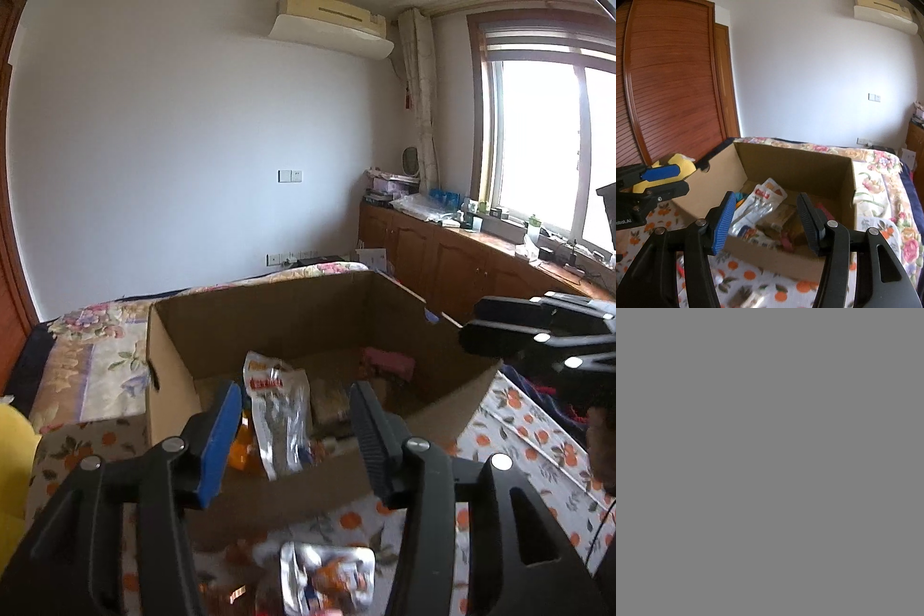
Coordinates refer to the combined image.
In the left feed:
### Straight-line distance, the spot at (x=423, y=221) to the white pouch at (x=279, y=413)?
Straight-line distance, the spot at (x=423, y=221) to the white pouch at (x=279, y=413): 64.5in.

### How far is the white pouch at (x=279, y=413) from where the picture was taken?
The white pouch at (x=279, y=413) has a depth from the camera of 11.3in.

### How far off is the spot at (x=224, y=161) from the spot at (x=67, y=208)?
Between the spot at (x=67, y=208) and the spot at (x=224, y=161), the distance is 41.6in.

